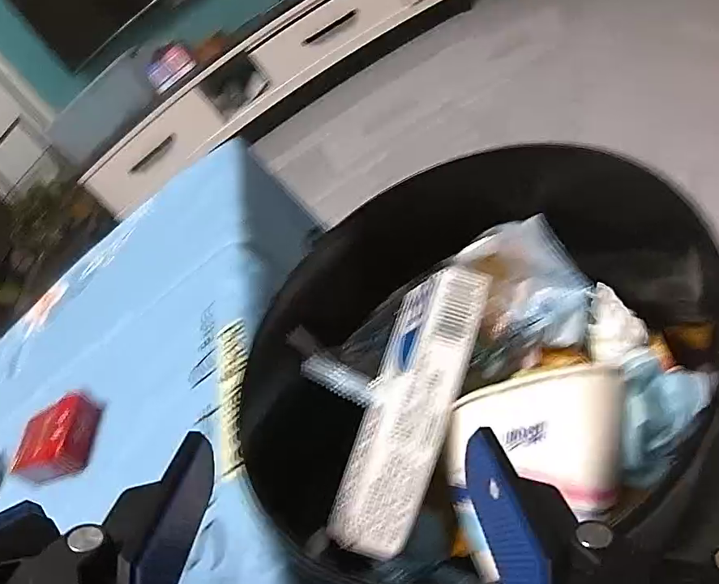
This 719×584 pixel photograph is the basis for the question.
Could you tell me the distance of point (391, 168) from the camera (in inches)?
47.44

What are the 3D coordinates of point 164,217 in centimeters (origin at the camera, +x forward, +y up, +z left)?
(51.0, 8.3, 21.1)

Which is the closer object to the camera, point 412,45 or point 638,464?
point 638,464

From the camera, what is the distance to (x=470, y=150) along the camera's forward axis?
1073 millimetres

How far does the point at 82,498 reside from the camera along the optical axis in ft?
0.870

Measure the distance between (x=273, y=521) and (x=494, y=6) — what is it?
6.384ft

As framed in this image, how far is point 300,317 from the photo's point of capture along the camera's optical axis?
0.870 ft

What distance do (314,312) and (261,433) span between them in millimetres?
76

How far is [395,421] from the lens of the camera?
0.208 m

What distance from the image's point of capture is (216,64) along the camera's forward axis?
1640 mm

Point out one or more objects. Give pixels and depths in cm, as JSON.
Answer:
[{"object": "ointment box", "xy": [412, 415], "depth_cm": 20.8}, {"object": "bin", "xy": [716, 289], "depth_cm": 14.7}]

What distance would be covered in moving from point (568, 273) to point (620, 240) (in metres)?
0.036

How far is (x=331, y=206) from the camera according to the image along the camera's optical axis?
1244 mm

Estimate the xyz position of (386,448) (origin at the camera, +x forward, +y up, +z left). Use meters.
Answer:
(0.204, -0.066, -0.012)

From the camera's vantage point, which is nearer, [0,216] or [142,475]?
[142,475]

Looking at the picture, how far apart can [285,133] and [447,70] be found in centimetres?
66.6

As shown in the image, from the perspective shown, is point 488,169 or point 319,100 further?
point 319,100

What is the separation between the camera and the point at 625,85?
0.928m
